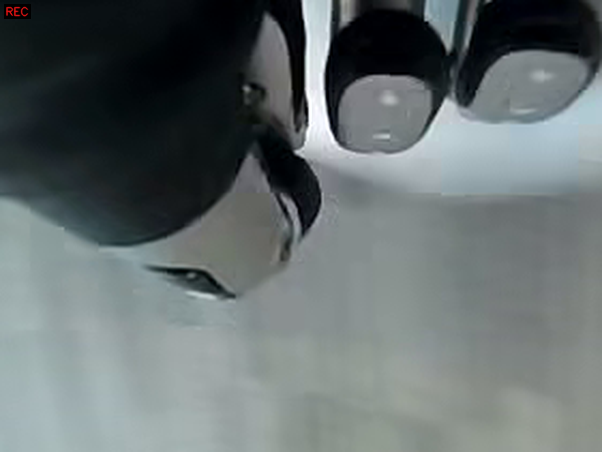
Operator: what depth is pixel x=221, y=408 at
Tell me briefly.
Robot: The scene depth at pixel x=221, y=408 is 88.8 centimeters.
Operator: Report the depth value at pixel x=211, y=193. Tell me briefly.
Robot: In camera coordinates, pixel x=211, y=193 has a depth of 9.8 centimeters.
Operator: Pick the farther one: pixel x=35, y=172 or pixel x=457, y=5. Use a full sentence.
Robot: In this photo, of pixel x=35, y=172 and pixel x=457, y=5, the more distant one is pixel x=457, y=5.
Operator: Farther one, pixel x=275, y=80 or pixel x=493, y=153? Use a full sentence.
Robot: Between pixel x=275, y=80 and pixel x=493, y=153, the more distant from the lens is pixel x=493, y=153.
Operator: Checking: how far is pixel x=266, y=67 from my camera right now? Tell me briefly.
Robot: The range from the camera to pixel x=266, y=67 is 10.2 centimeters.
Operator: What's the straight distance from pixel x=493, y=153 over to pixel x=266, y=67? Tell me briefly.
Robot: Between pixel x=493, y=153 and pixel x=266, y=67, the distance is 11.7 centimeters.
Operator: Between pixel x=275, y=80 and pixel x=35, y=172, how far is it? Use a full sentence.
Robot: The vector from pixel x=35, y=172 to pixel x=275, y=80 has a length of 4.4 centimeters.
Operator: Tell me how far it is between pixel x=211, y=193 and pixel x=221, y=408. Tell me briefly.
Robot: Pixel x=211, y=193 and pixel x=221, y=408 sit about 83.4 centimeters from each other.
